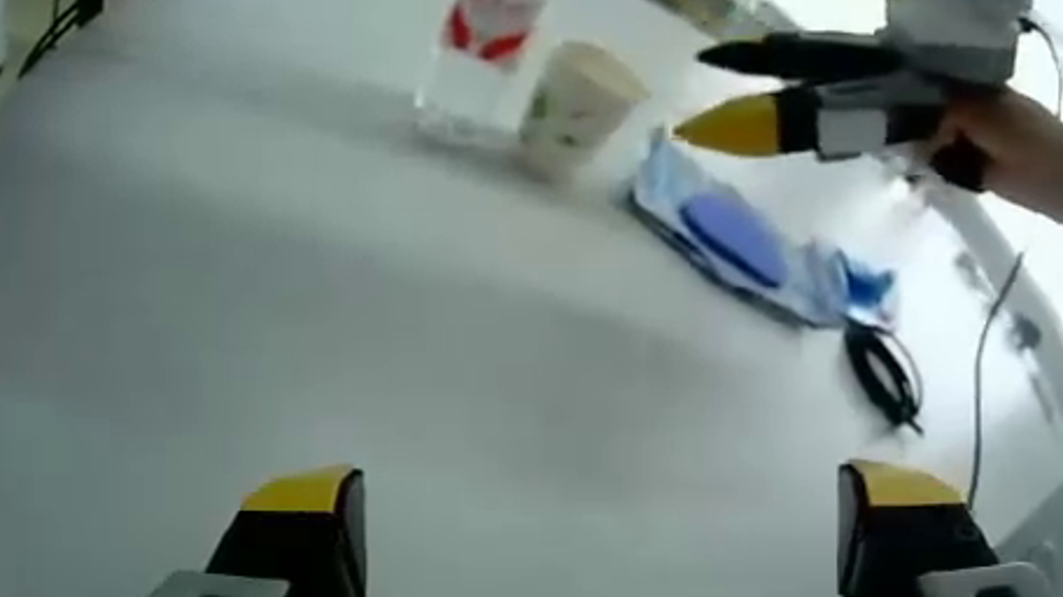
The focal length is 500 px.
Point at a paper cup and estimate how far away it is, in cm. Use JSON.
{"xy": [588, 92], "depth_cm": 28.4}
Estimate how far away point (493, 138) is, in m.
0.336
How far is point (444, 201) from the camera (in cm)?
27.0
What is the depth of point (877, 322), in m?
0.480
